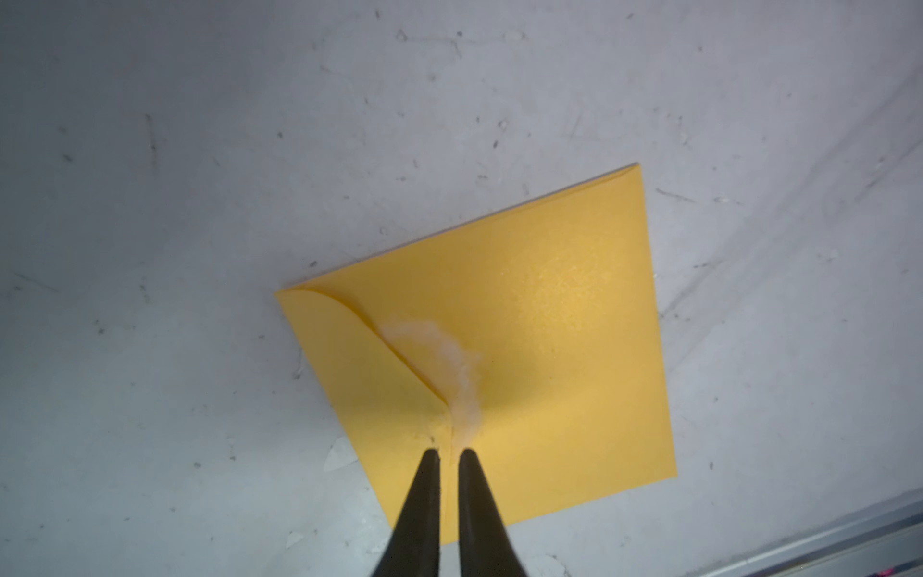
The real width of the yellow envelope is roughly 11.0cm.
The yellow envelope lies at roughly 10.3cm from the camera.
